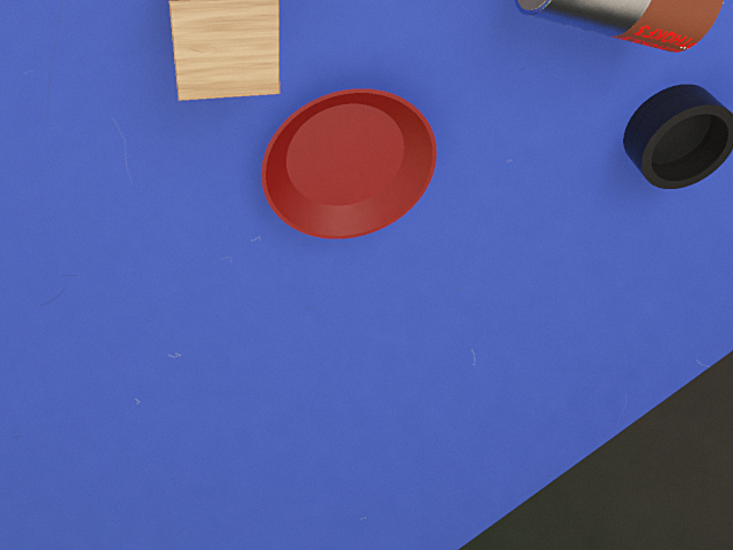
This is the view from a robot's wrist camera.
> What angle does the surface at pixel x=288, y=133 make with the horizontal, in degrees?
41
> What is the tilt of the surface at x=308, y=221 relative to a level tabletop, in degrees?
43
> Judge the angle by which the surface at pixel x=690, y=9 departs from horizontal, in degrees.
9
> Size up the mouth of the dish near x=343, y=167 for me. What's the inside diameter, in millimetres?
66
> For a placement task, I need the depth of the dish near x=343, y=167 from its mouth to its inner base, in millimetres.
8
